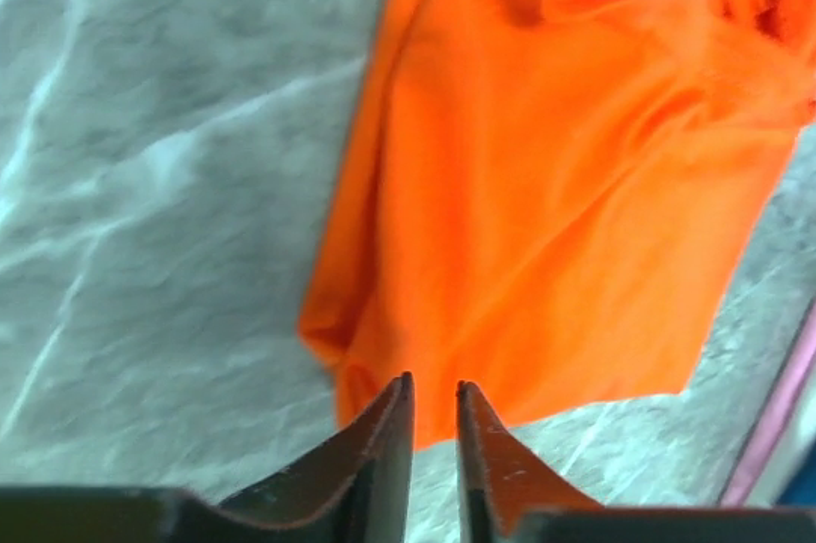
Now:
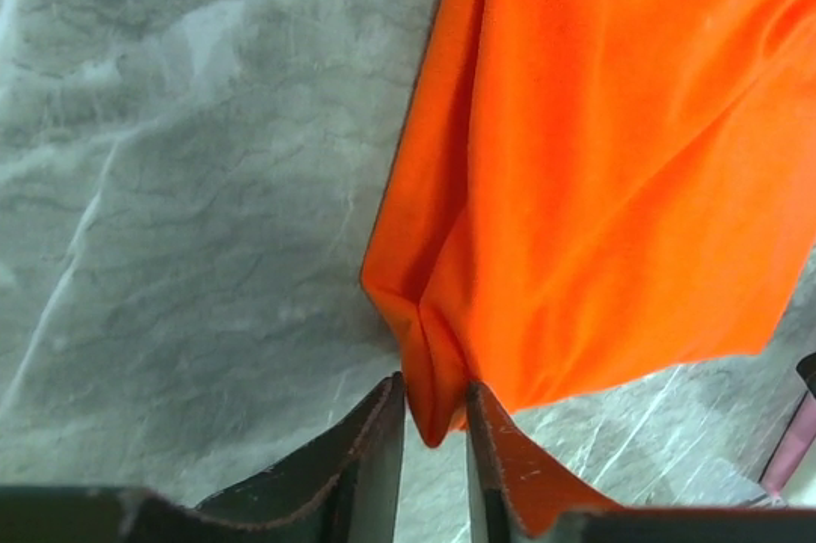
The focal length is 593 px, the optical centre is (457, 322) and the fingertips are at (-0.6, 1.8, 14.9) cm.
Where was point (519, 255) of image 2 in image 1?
[431, 313]
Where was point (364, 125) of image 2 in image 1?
[293, 215]
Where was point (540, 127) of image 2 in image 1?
[440, 212]
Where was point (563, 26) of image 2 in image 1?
[453, 137]
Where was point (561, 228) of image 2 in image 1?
[464, 291]
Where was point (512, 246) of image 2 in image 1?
[422, 305]
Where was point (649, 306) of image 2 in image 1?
[556, 352]
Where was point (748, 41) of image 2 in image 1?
[616, 142]
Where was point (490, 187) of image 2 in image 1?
[397, 261]
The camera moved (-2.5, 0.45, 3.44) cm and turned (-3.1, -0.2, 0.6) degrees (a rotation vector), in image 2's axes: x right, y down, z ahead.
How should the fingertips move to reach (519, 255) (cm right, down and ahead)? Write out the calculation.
In image 1: (431, 313)
Lens distortion: small
With the camera's turn undone = (431, 313) rotated by (3.1, 0.2, -0.6) degrees = (433, 281)
Disparity in x = 433 - 519 = -86 px
Pixels from centre = 433 - 457 = -24 px
Depth = (focal length · move right - pixels from centre · move ahead) / disparity = (593 · (-2.5) - (-24) · 3.44) / (-86) = (-1482.5 - (-82.56)) / (-86) = -1399.94 / (-86) = 16.3 cm
Right of the camera = (x - centre x) · depth / focal length = (519 - 457) · 16.3 / 593 = 1.7 cm
Down from the camera = (y - centre y) · depth / focal length = (255 - 322) · 16.3 / 593 = -1.8 cm
Offset = (right, down, depth) - fingertips = (1.7, -1.8, 16.3) - (-0.6, 1.8, 14.9) = (2.3, -3.6, 1.4) cm
Would the fingertips close on that exact spot? no
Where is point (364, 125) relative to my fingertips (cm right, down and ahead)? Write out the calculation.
In image 1: (293, 215)
Lens distortion: small
With the camera's turn undone = (293, 215) rotated by (3.1, 0.2, -0.6) degrees = (292, 183)
Disparity in x = 292 - 364 = -72 px
Pixels from centre = 292 - 457 = -165 px
Depth = (focal length · move right - pixels from centre · move ahead) / disparity = (593 · (-2.5) - (-165) · 3.44) / (-72) = (-1482.5 - (-567.6)) / (-72) = -914.9 / (-72) = 12.7 cm
Right of the camera = (x - centre x) · depth / focal length = (364 - 457) · 12.7 / 593 = -2.0 cm
Down from the camera = (y - centre y) · depth / focal length = (125 - 322) · 12.7 / 593 = -4.2 cm
Offset = (right, down, depth) - fingertips = (-2.0, -4.2, 12.7) - (-0.6, 1.8, 14.9) = (-1.4, -6.0, -2.2) cm
Would the fingertips close on that exact spot? no
